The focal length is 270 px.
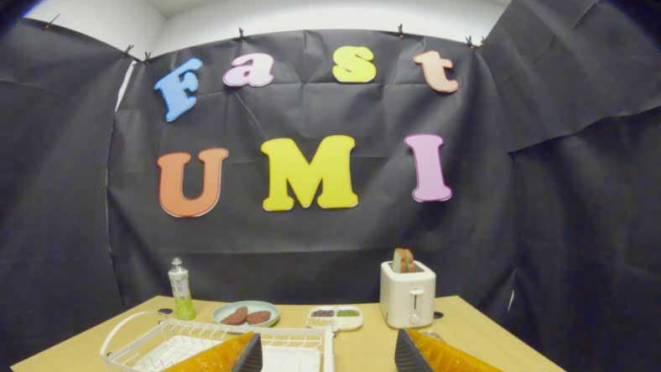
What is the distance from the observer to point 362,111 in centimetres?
99.1

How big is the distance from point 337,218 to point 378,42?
0.920m

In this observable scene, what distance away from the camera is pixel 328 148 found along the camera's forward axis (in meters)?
0.965

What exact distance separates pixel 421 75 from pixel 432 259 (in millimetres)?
853

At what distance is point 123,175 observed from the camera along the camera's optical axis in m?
0.902

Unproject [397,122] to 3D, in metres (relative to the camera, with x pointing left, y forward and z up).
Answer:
(-0.248, 0.978, 0.283)

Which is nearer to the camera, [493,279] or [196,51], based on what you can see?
[493,279]

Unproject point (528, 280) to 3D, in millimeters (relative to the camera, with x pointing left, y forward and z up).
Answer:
(-766, 765, -373)

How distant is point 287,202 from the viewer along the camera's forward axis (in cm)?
93.2

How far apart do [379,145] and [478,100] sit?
53.8 centimetres

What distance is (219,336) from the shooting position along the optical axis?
51.2 cm

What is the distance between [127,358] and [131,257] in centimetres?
68.7

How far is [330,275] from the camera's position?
0.888m

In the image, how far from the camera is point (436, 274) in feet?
2.909

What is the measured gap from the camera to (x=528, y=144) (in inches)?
31.68

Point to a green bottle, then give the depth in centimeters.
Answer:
(179, 290), 63.4 centimeters

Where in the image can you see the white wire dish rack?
(298, 341)
